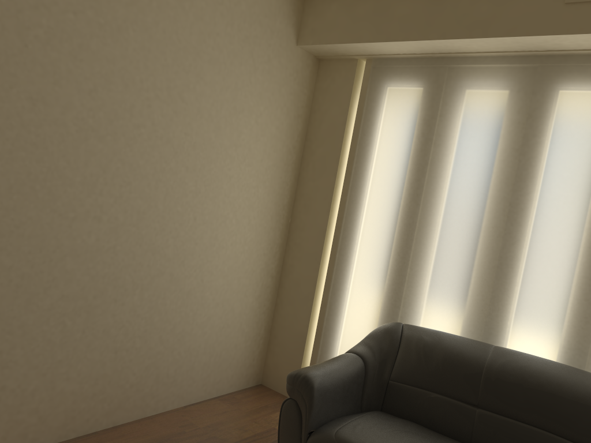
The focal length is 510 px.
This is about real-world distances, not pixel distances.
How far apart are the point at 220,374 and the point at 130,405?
0.74 m

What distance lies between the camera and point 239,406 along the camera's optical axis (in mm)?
3597

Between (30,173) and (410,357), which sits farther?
(410,357)

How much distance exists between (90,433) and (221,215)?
150 cm

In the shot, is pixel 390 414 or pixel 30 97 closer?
pixel 30 97

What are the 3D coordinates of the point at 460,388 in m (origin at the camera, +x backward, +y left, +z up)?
(-2.71, -0.87, -0.88)

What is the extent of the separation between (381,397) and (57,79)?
94.5 inches

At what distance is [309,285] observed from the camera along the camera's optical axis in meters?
3.87

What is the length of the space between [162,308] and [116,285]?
0.38 meters

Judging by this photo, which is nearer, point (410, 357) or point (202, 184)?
point (410, 357)

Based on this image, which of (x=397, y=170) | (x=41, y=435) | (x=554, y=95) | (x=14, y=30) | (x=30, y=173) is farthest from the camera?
(x=397, y=170)

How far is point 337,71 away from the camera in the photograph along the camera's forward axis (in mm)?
3845

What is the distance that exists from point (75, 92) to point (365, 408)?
7.55 ft

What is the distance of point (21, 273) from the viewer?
244 cm

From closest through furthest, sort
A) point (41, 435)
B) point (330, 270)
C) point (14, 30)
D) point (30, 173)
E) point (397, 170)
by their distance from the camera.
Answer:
point (14, 30)
point (30, 173)
point (41, 435)
point (397, 170)
point (330, 270)

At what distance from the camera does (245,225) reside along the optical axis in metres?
3.62

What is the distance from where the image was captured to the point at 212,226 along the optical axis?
132 inches

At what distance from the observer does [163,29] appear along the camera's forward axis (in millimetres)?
2818

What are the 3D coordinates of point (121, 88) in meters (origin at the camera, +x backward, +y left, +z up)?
(-2.68, 0.91, 0.70)

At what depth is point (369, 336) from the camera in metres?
3.19

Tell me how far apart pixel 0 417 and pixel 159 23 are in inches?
85.2

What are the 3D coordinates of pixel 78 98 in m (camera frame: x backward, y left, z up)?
(-2.51, 1.06, 0.60)

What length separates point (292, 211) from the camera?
13.2 feet
